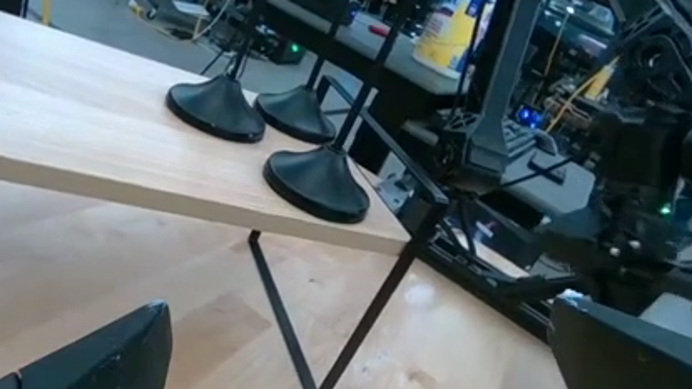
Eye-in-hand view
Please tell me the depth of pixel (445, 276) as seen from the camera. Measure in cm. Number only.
67.8

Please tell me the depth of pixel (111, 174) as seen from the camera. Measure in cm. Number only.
24.2

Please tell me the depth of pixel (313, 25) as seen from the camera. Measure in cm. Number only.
112.4

